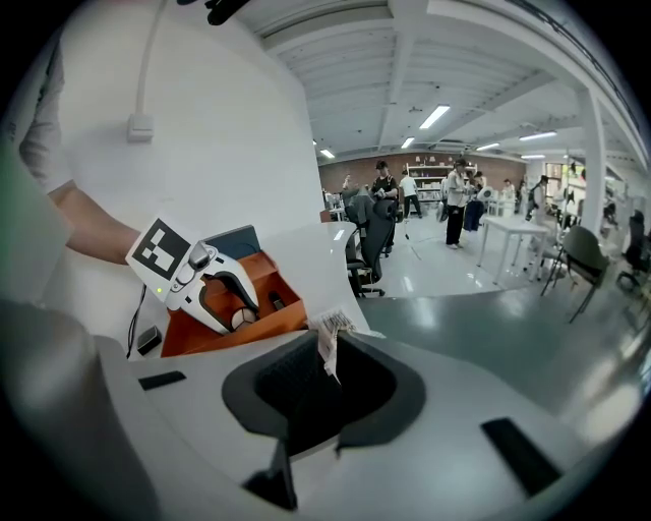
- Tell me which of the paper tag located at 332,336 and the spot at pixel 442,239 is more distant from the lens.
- The spot at pixel 442,239
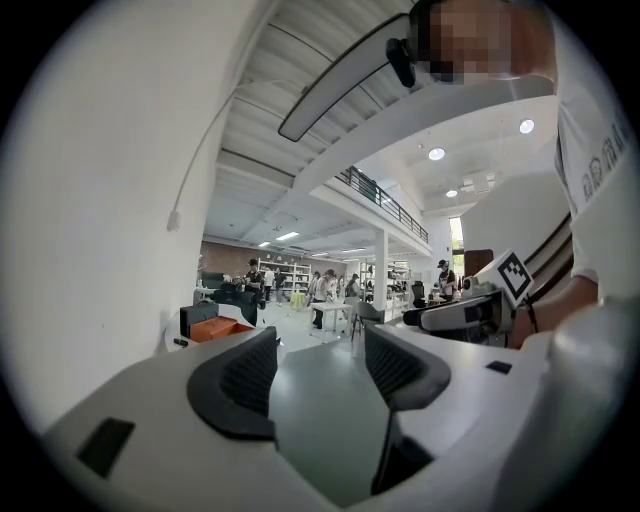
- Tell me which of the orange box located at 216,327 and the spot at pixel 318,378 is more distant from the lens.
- The spot at pixel 318,378
